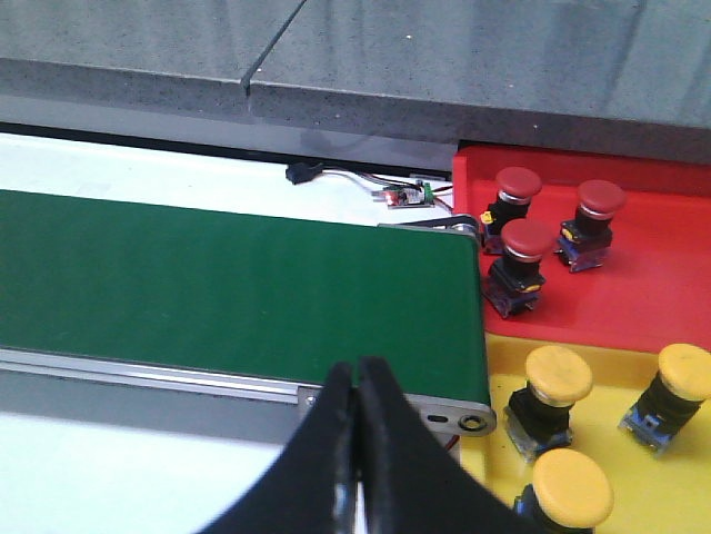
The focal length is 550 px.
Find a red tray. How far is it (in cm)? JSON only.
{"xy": [646, 300], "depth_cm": 45.9}
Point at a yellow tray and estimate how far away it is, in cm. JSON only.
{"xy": [662, 490], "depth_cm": 34.3}
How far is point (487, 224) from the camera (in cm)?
47.8
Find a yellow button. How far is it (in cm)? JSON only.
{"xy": [571, 486], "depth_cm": 26.3}
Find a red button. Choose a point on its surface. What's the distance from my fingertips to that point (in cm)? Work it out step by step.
Where the fingertips would meet: pixel (366, 404), depth ≈ 11.7 cm
Red button: pixel (519, 183), depth ≈ 45.2 cm
Ahead = object depth − fingertip depth = 45.2 − 11.7 = 33.5 cm
Right of the fingertips ≈ 13.5 cm
Down from the fingertips ≈ -9.1 cm
Total distance = √(ahead² + right² + down²) = √(33.5² + 13.5² + (-9.1)²) = 37.2 cm
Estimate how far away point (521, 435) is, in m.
0.35
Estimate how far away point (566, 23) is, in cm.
70.6
